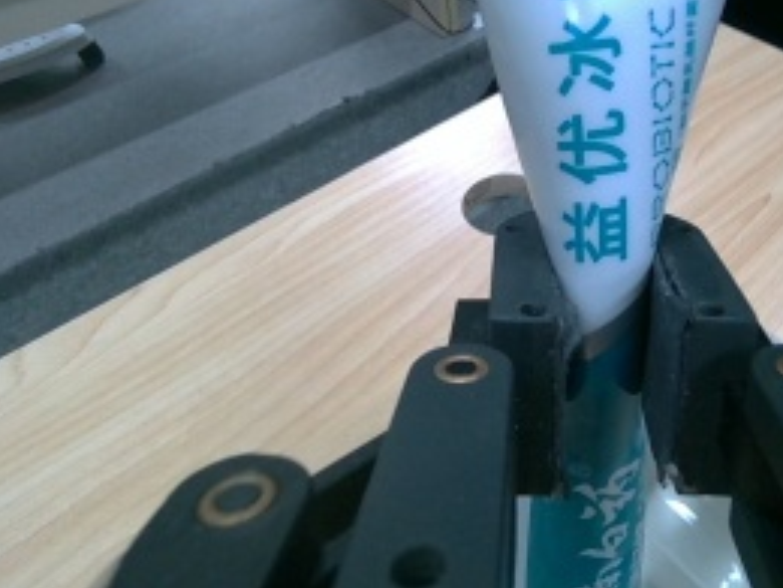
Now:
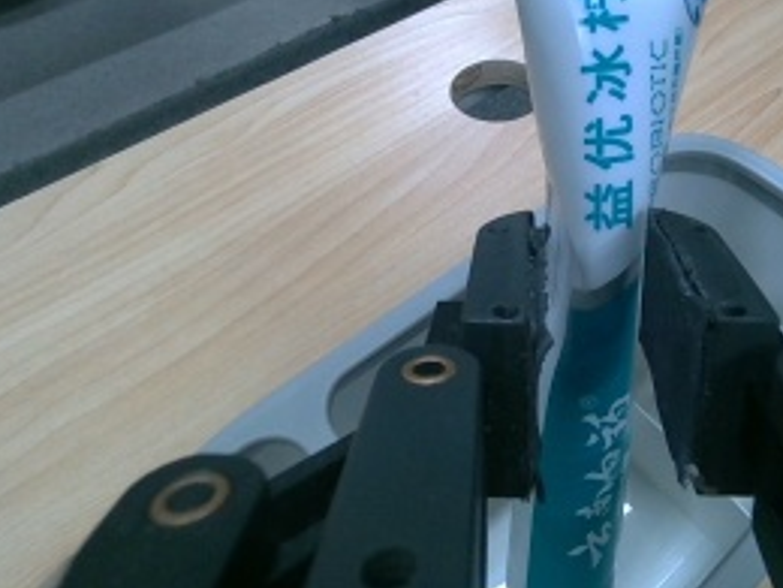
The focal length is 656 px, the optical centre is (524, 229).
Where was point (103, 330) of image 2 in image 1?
[146, 452]
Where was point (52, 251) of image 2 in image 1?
[98, 374]
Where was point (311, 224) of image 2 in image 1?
[337, 342]
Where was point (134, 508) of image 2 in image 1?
on the gripper
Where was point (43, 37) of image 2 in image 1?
[69, 125]
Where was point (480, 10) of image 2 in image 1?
[487, 127]
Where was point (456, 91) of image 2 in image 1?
[467, 205]
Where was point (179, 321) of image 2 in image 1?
[216, 441]
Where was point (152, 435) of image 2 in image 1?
hidden
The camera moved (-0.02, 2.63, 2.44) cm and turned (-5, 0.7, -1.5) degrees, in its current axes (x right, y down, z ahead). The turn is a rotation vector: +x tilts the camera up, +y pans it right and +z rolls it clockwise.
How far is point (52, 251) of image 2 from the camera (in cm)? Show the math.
Match in image 1: (98, 374)
Lens distortion: small
With the camera's turn undone = (98, 374) rotated by (5, -0.7, 1.5) degrees = (90, 305)
Disparity in y = 305 - 251 = 54 px
Pixels from centre = 305 - 229 = 76 px
Depth = (focal length * move down - pixels from centre * move ahead) / disparity = (656 * 2.63 - 76 * 2.44) / 54 = (1725.28 - 185.44) / 54 = 1539.84 / 54 = 28.5 cm
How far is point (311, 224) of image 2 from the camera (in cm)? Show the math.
Match in image 1: (337, 342)
Lens distortion: small
With the camera's turn undone = (337, 342) rotated by (5, -0.7, 1.5) degrees = (328, 279)
Disparity in y = 279 - 224 = 55 px
Pixels from centre = 279 - 229 = 50 px
Depth = (focal length * move down - pixels from centre * move ahead) / disparity = (656 * 2.63 - 50 * 2.44) / 55 = (1725.28 - 122) / 55 = 1603.28 / 55 = 29.2 cm
